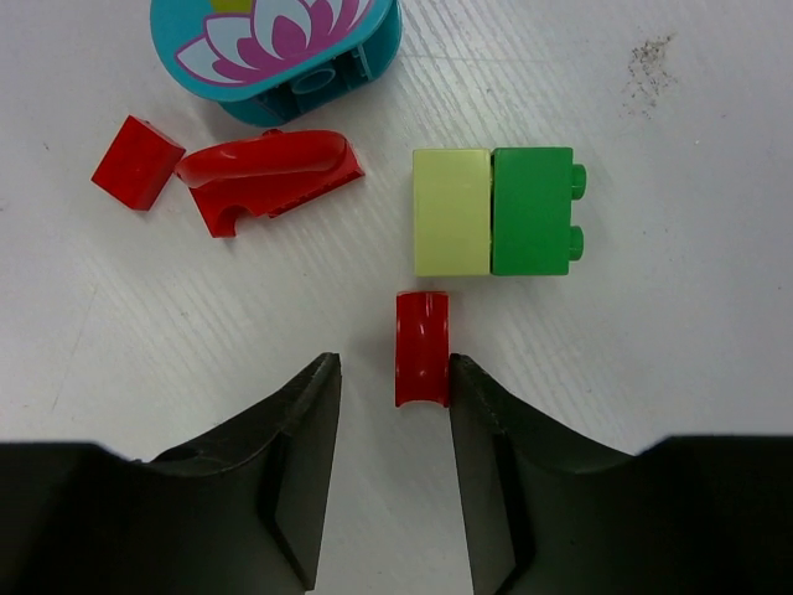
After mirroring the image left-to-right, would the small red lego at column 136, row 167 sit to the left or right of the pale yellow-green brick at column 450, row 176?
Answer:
right
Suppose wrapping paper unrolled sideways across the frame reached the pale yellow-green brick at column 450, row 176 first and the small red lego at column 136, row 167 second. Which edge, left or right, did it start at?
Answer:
right
